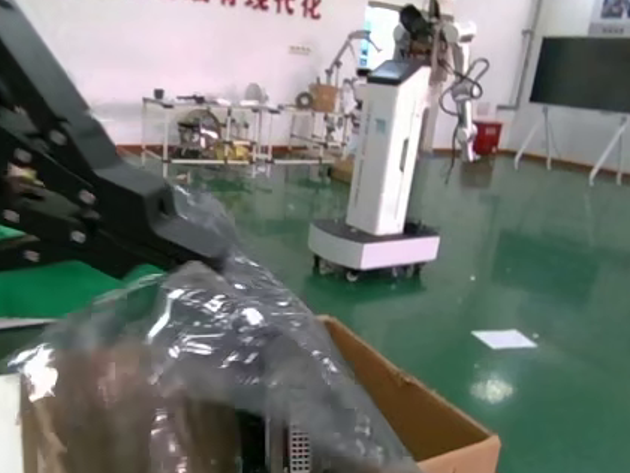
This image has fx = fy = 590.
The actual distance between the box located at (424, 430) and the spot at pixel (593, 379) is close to 2.27 meters.
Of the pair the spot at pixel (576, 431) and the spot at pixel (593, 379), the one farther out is the spot at pixel (593, 379).
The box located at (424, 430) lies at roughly 0.50 meters from the camera.
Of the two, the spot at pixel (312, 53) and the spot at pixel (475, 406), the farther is the spot at pixel (312, 53).
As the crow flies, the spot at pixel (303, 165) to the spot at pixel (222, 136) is 0.93 meters.
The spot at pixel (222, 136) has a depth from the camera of 6.05 meters.
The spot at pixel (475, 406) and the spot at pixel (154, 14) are 5.07 meters apart.
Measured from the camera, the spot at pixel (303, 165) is 6.40 meters away.
